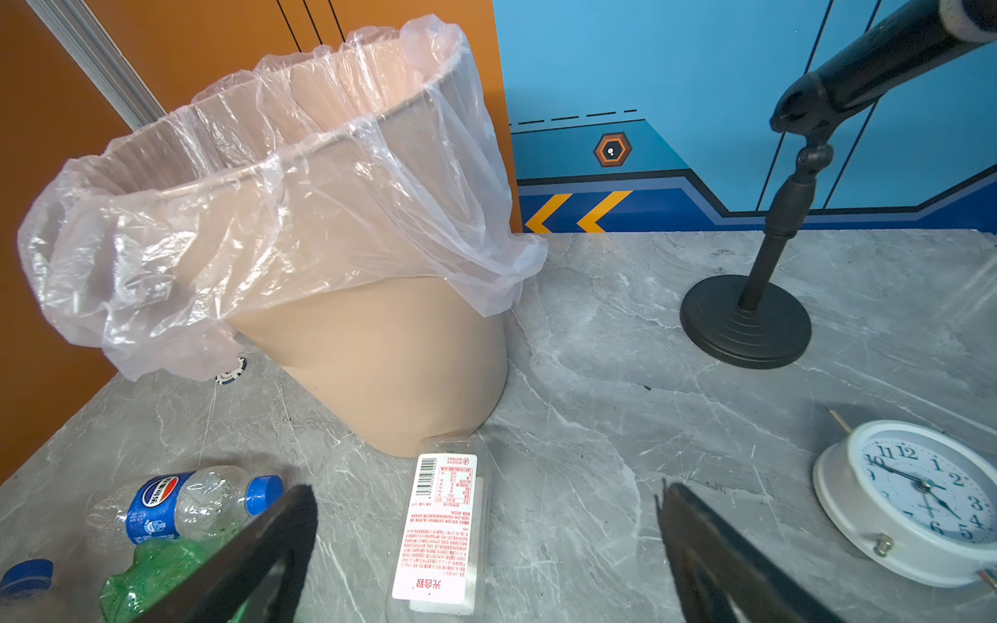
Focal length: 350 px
1. Does the distance from the fingertips to the white clock, in a straight line, come to more than 200 mm?
(1) No (2) Yes
2
2. The white clock is fixed in place; which horizontal direction should the white-red label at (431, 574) be shifted to reach it?
(1) right (2) left
1
3. Moving the gripper 34 mm ahead, are its fingertips carried past the white-red label?
(1) Yes (2) No
2
